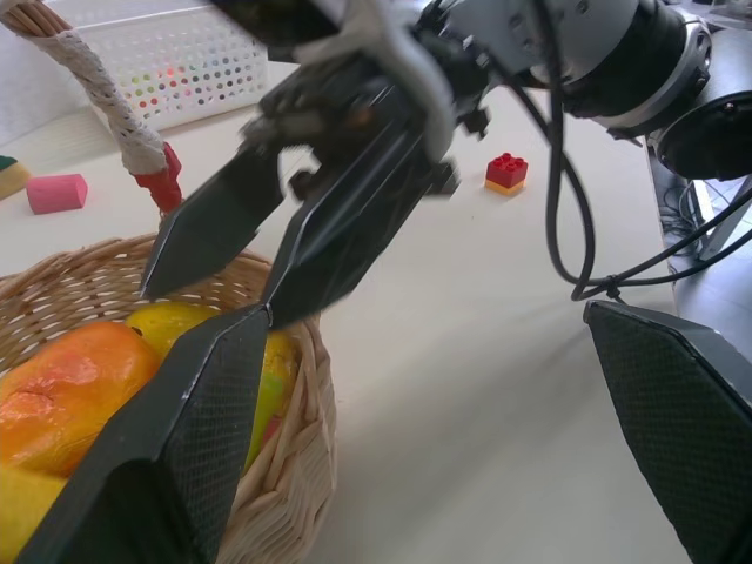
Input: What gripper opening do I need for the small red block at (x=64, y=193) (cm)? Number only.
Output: 3.5
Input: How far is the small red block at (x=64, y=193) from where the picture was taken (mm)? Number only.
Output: 469
